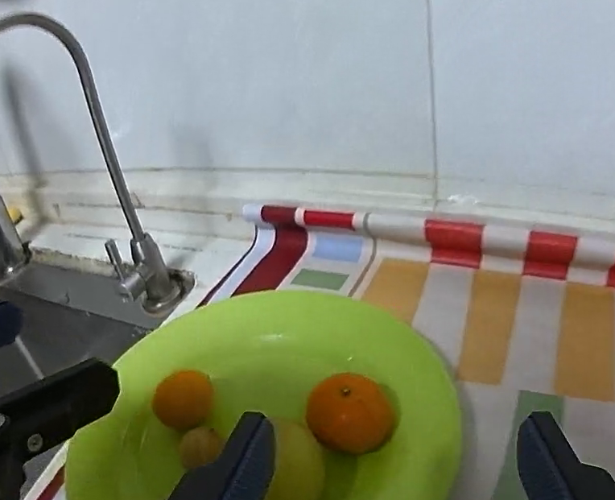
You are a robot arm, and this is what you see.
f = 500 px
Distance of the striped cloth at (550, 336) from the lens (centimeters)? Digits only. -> 28.2
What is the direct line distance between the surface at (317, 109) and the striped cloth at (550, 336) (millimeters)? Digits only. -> 232
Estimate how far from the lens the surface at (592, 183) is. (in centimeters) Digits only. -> 29.9
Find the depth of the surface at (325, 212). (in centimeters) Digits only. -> 38.1
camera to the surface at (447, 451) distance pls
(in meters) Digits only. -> 0.211
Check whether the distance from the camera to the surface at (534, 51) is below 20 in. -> yep
